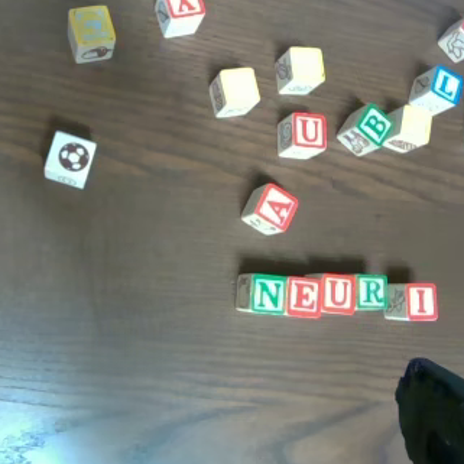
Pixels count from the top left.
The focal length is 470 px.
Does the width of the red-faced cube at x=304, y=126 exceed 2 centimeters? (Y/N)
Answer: Y.
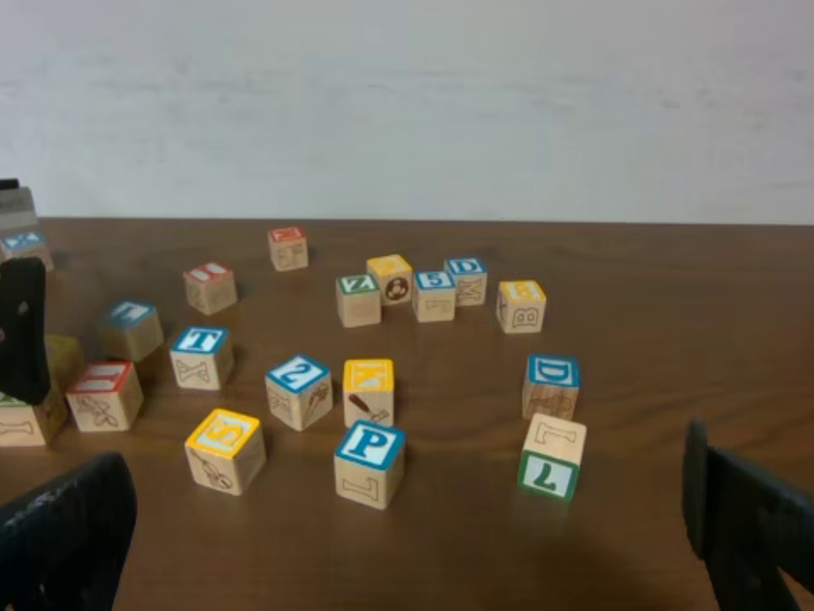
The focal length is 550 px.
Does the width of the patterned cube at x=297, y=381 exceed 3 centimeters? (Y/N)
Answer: Y.
